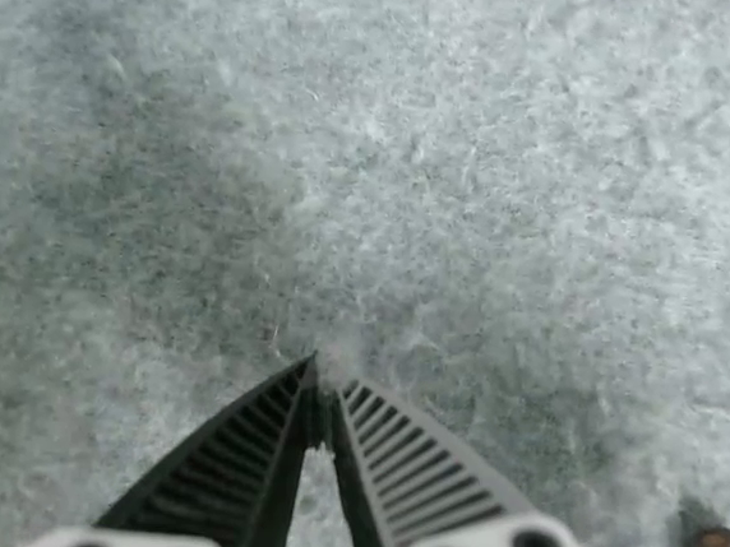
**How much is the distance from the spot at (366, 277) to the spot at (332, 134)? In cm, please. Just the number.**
5.1

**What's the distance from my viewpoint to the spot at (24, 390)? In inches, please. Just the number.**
6.9

